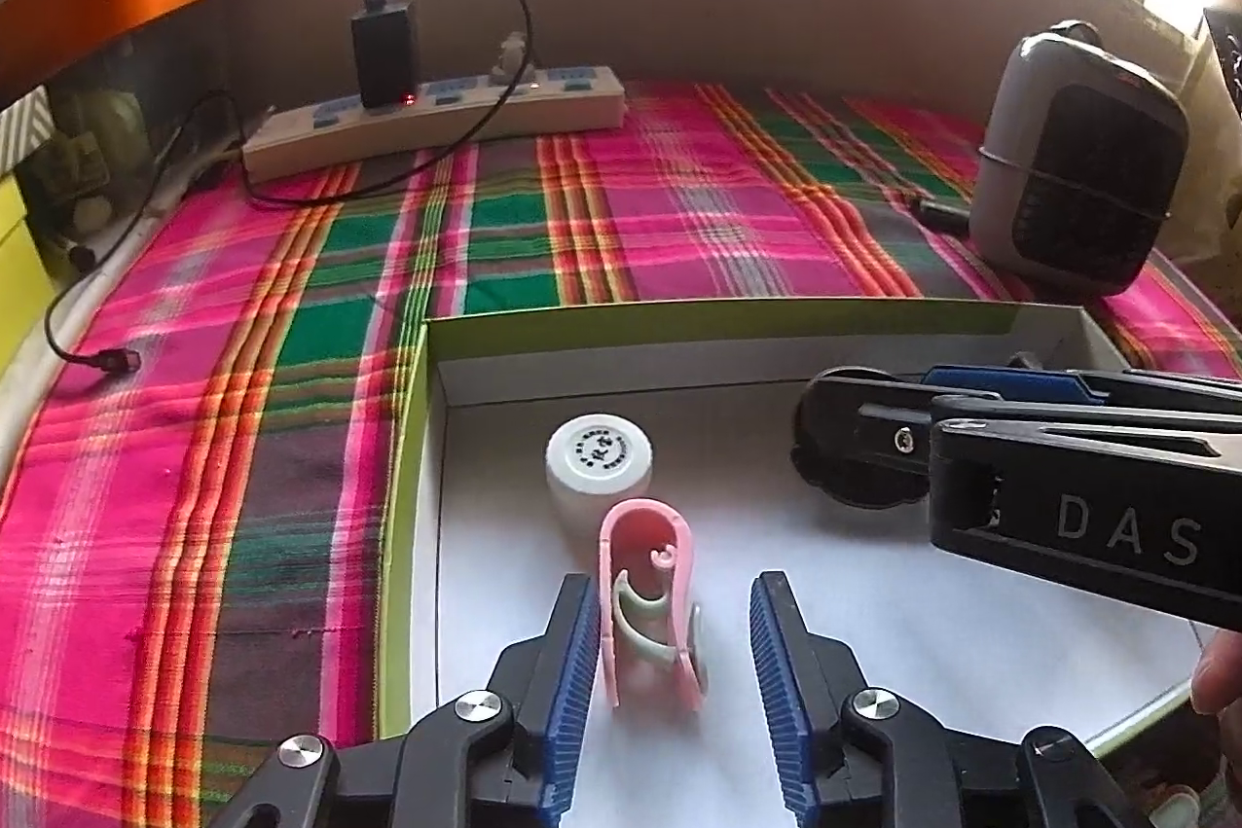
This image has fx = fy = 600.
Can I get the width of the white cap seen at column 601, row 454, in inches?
1.1 in
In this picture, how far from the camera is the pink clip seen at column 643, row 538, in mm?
141 mm
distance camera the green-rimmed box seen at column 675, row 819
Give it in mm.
111 mm
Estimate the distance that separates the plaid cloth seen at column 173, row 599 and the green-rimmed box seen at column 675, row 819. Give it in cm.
15.3 cm
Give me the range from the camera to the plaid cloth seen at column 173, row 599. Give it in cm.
12.7 cm
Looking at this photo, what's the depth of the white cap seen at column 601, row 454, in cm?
15.1 cm
